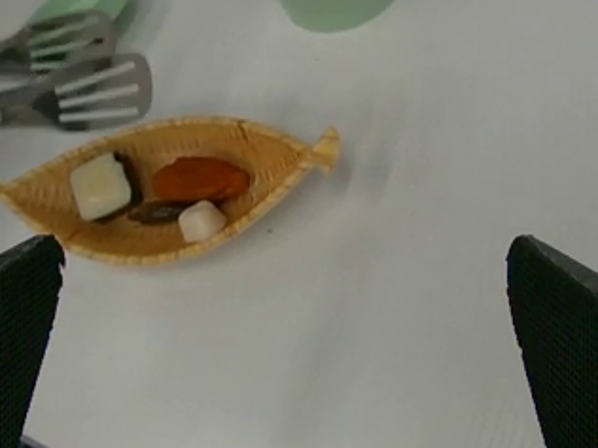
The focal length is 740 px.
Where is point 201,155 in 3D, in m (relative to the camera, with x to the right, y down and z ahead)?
(-0.067, -0.047, 0.509)

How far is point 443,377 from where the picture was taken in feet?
1.350

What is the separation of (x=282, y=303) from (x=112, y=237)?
13.9 centimetres

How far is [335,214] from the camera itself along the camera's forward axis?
18.76 inches

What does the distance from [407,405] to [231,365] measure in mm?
115

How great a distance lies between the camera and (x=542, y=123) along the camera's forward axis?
43.8cm

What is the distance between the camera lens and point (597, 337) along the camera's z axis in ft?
0.352

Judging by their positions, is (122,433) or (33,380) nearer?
(33,380)

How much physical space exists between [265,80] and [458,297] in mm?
222

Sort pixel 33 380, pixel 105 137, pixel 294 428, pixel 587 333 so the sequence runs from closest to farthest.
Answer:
1. pixel 587 333
2. pixel 33 380
3. pixel 294 428
4. pixel 105 137

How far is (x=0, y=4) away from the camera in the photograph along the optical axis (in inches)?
28.74

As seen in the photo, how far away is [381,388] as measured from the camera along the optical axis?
0.424 metres

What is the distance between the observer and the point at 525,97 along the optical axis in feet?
1.471

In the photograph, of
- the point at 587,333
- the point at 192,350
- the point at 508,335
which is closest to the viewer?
the point at 587,333

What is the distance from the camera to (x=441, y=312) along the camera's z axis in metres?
0.424

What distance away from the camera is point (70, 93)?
399 millimetres

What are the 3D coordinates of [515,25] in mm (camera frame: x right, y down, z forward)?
(140, -129, 469)

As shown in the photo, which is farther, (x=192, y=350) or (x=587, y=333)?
(x=192, y=350)

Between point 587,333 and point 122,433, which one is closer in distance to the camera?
point 587,333

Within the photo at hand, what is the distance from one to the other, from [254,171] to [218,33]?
147 millimetres

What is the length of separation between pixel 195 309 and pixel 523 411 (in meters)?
0.215

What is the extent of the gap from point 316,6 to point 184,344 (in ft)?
0.807

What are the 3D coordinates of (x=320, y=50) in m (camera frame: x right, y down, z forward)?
(0.016, -0.127, 0.531)
